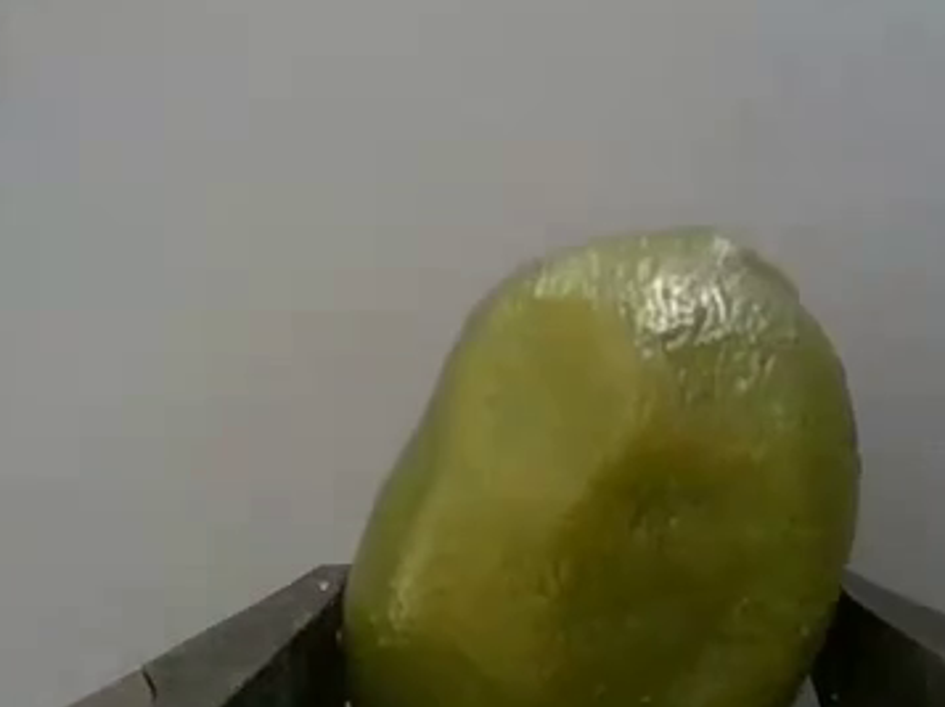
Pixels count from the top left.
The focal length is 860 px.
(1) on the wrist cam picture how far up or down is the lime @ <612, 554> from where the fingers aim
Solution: 20 millimeters up
